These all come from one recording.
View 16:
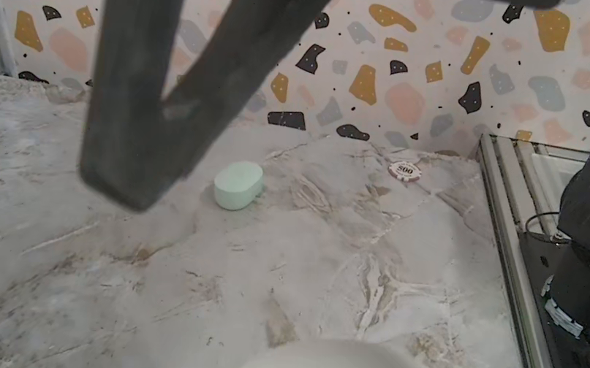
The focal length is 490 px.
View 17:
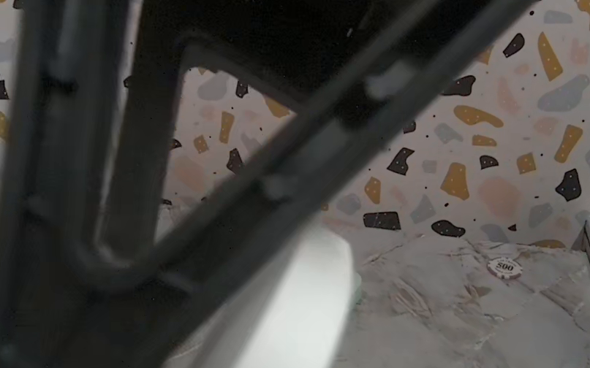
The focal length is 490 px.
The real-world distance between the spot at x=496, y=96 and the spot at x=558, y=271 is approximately 23 centimetres.
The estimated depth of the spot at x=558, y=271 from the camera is 56 centimetres.
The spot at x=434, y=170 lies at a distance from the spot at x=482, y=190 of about 7 centimetres.
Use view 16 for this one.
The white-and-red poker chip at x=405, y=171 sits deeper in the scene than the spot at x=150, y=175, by 51 centimetres.
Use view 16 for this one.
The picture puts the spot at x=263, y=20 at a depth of 10 centimetres.
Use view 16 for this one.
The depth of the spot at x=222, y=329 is 39 centimetres.
